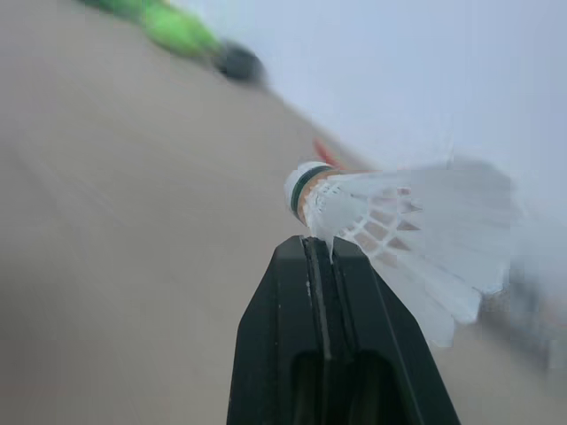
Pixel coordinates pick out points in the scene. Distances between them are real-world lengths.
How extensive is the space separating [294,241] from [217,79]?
1.701 feet

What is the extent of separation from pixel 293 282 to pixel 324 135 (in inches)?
20.40

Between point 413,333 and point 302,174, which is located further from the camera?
point 302,174

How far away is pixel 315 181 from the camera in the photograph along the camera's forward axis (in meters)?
0.119

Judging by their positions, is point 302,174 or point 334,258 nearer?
point 334,258

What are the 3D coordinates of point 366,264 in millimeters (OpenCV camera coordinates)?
(17, 10, 73)

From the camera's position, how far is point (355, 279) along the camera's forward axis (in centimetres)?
6.9

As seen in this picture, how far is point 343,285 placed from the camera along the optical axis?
68 millimetres

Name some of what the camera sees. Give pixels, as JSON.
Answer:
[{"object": "white shuttlecock", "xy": [395, 217]}]

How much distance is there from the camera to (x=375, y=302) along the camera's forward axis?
64 millimetres

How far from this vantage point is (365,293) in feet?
0.216

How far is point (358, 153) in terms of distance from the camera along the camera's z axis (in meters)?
0.560

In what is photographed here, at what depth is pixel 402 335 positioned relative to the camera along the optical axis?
0.061m

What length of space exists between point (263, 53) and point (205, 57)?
9.5 cm

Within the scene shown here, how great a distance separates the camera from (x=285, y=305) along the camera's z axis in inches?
2.50

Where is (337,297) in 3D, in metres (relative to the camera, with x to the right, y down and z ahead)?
(0.010, 0.016, 0.067)
